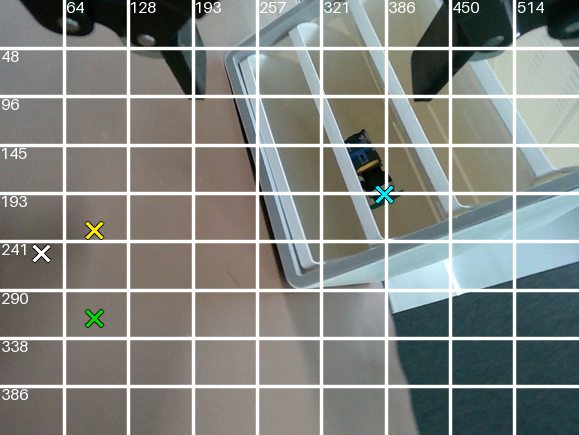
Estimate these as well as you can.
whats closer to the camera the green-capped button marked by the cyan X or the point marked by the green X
The closer one is the point marked by the green X.

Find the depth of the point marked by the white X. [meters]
0.141 m from the camera.

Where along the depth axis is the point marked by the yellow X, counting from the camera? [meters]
The depth is 0.167 m.

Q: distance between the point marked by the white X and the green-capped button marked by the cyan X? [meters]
roughly 0.290 m

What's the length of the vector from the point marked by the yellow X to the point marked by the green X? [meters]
It comes to 0.042 m.

